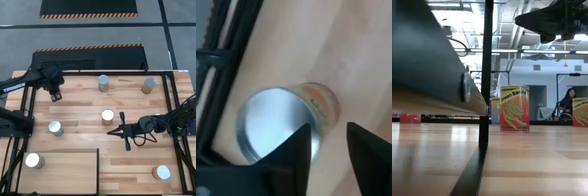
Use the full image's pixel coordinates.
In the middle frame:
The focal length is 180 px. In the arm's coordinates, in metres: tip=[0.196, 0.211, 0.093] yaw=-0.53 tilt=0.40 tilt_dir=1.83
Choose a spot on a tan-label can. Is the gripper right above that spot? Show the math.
Tan-label can: pixel (286, 122)
Going straight down, the gripper lands at: (346, 109)
Gap right in the image ≈ -0.032 m
Gap up in the image ≈ 0.002 m
Image right, in the arm's axes = (cos(yaw), sin(yaw)) = (cos(-0.53), sin(-0.53)) = (0.863, -0.506)
Image up, in the arm's axes = (-sin(yaw), cos(yaw)) = (0.506, 0.863)
Move = gap right · image right + gap up · image up = -0.032 · (0.863, -0.506) + 0.002 · (0.506, 0.863) = (-0.027, 0.018) m
Goal = tip + move = (0.196, 0.211) + (-0.027, 0.018) = (0.169, 0.229) m
Length of the move = √((-0.027)² + 0.018²) = 0.032 m
Lined up (within 0.02 m)? 0.032 ≥ 0.02, so no
